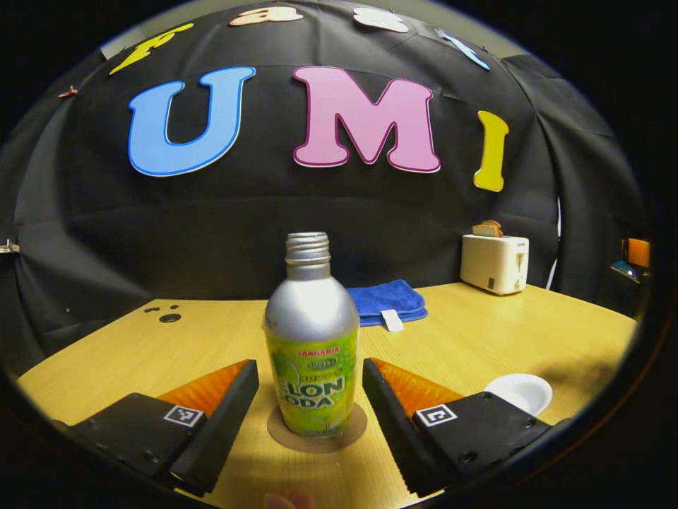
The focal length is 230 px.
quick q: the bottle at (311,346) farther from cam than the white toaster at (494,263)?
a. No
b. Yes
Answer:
a
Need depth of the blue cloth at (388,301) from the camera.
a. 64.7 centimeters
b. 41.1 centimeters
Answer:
b
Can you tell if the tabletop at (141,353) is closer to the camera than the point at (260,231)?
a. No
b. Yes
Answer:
b
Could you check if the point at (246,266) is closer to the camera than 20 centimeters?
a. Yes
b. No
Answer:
b
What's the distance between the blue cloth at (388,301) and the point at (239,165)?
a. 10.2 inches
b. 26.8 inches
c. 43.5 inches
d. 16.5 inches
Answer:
d
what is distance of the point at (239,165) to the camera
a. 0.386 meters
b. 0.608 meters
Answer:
a
